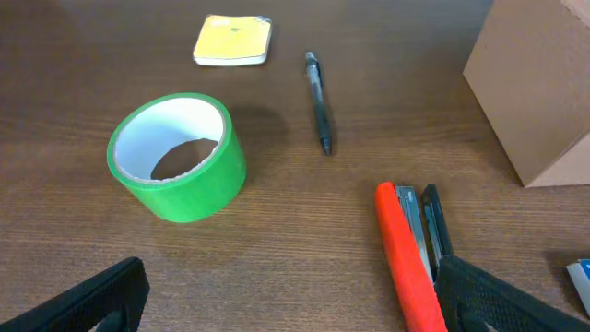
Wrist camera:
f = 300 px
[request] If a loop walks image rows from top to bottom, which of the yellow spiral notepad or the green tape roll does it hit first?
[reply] The yellow spiral notepad
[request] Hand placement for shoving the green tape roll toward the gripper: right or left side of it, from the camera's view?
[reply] Left
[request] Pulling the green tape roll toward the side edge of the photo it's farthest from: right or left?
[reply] Right
